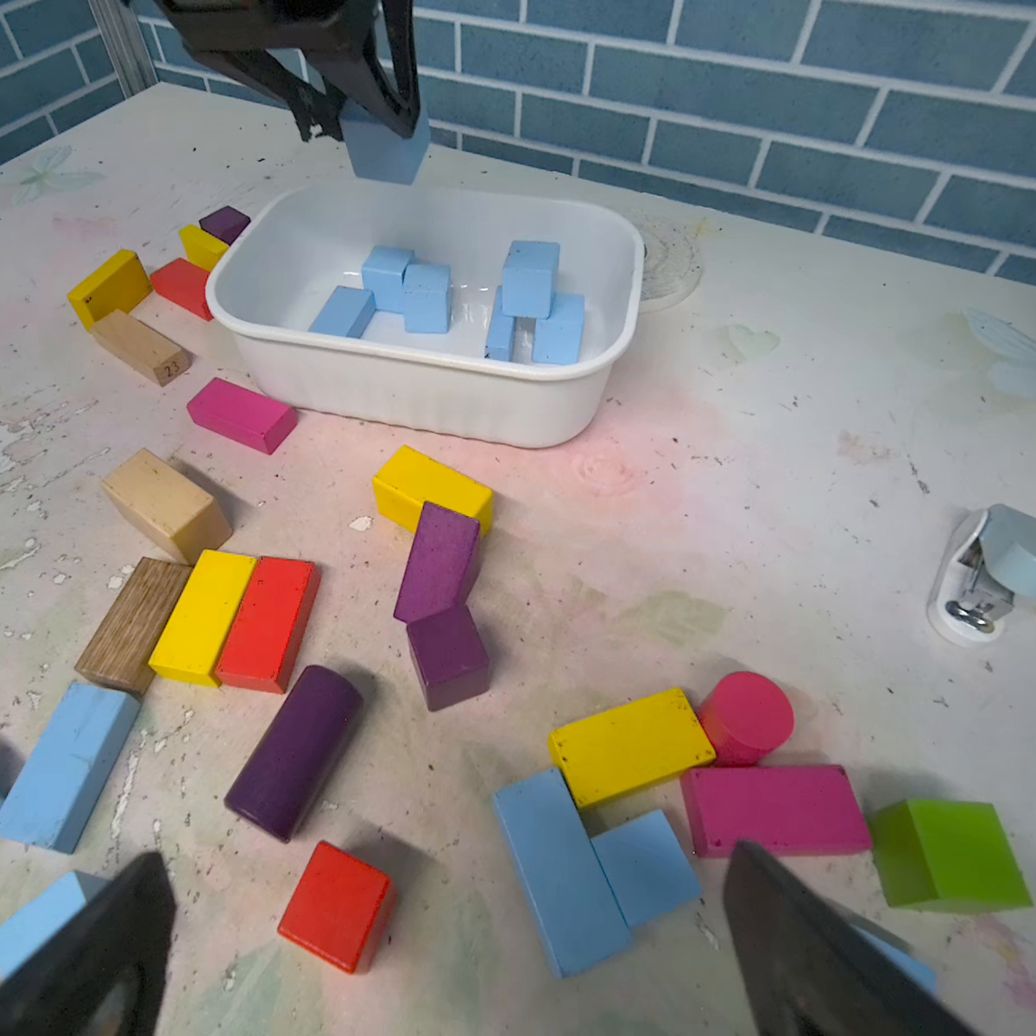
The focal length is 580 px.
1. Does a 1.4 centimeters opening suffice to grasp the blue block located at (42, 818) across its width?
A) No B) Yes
A) No
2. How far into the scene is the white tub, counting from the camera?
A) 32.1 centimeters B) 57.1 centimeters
A) 32.1 centimeters
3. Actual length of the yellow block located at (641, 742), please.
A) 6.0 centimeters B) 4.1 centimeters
A) 6.0 centimeters
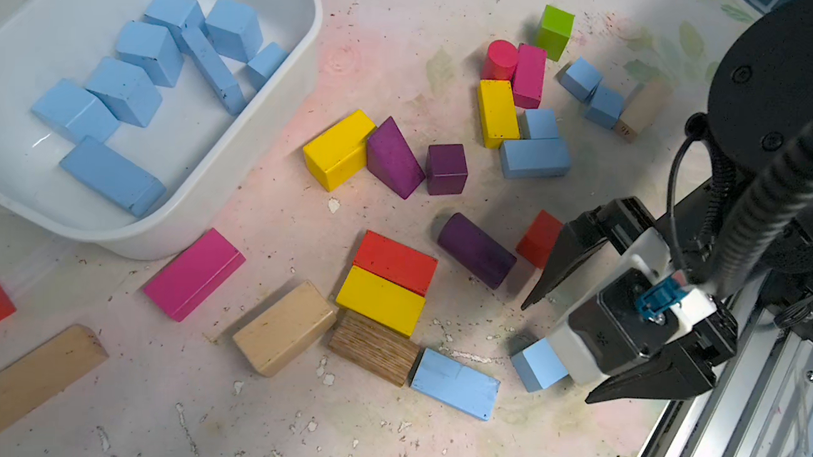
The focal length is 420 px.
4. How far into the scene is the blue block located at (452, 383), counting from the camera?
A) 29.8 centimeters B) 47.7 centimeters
A) 29.8 centimeters
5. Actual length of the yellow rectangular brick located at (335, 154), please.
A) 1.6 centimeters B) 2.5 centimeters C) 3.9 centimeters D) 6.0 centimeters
D) 6.0 centimeters
